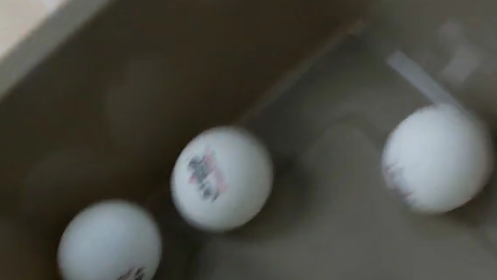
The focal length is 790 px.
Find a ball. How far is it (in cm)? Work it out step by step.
Position in the image: (221, 177)
Edges: (183, 217), (259, 142)
Span in the image = √((259 - 183)² + (217 - 142)²) = 107 px
Real span ≈ 4.5 cm
Distance = focal length · real span / span in the image = 790 · 4.5 / 107 = 33.2 cm
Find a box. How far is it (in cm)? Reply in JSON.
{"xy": [91, 94], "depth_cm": 31.2}
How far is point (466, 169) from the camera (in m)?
0.303
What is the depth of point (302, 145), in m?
0.365
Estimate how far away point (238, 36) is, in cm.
33.9
